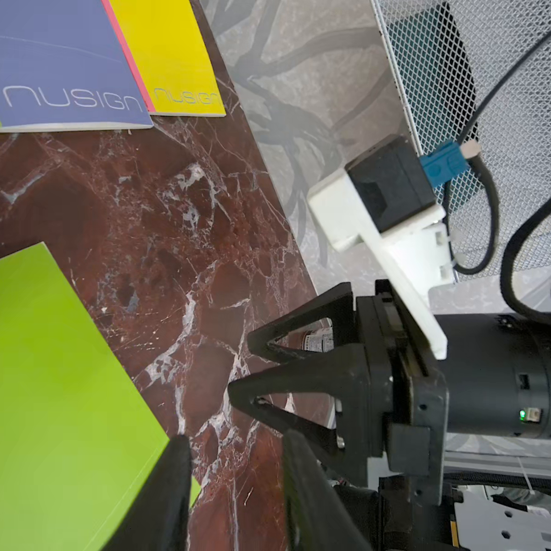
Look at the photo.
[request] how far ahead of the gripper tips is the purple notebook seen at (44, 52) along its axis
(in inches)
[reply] 8.3
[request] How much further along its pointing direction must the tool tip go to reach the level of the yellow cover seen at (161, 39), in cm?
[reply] 35.3
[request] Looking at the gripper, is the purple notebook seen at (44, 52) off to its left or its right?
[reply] left
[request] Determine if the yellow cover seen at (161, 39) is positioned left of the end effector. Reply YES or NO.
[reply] YES
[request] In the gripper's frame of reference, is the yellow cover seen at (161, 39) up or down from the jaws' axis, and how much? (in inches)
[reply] up by 6.0
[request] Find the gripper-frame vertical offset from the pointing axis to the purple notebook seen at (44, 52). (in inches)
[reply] up by 4.8
